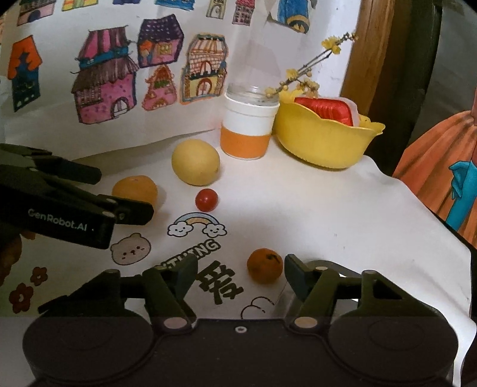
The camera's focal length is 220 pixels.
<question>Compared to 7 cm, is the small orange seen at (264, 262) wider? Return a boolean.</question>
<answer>False</answer>
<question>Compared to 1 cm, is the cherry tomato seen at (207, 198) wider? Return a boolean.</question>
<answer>True</answer>
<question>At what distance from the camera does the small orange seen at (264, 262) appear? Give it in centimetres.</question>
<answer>17.5</answer>
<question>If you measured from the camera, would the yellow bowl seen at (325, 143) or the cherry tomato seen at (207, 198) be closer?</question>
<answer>cherry tomato</answer>
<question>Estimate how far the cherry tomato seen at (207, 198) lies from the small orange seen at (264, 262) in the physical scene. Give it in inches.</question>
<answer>3.7</answer>
